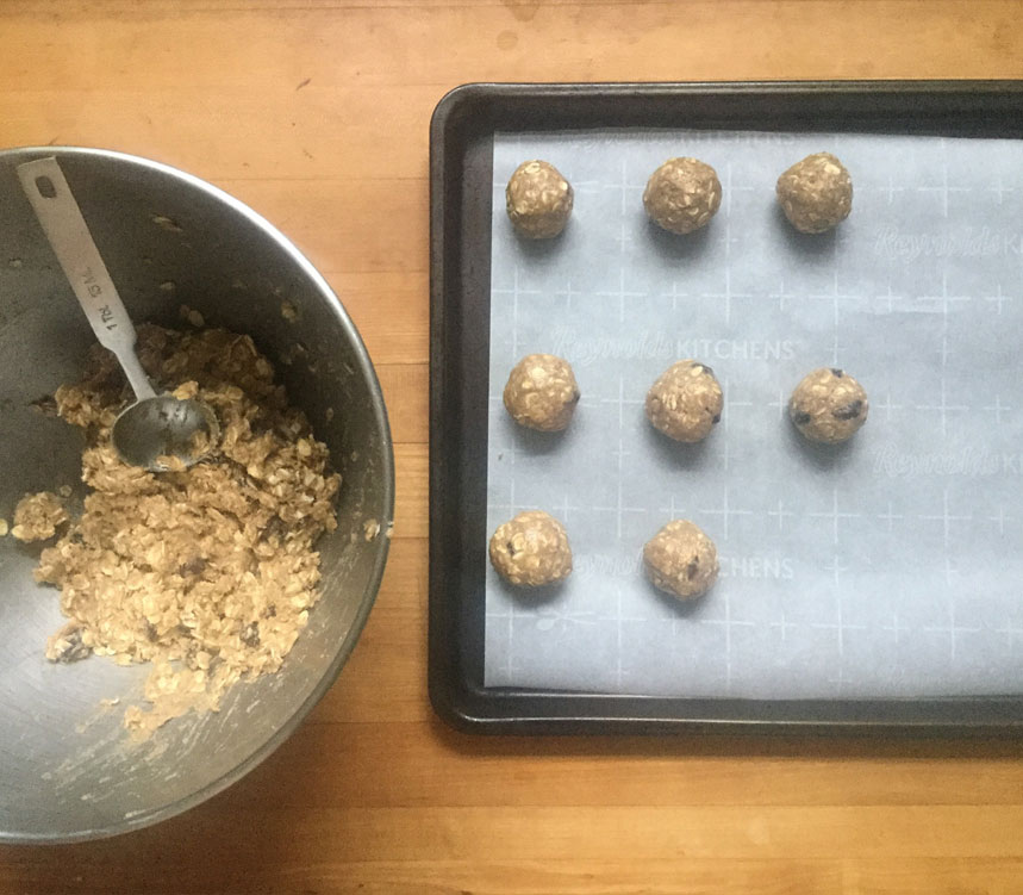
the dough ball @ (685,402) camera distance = 556 mm
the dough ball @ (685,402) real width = 37 mm
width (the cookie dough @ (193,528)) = 118 mm
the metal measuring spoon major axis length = 142 mm
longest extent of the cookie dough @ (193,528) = 172 mm
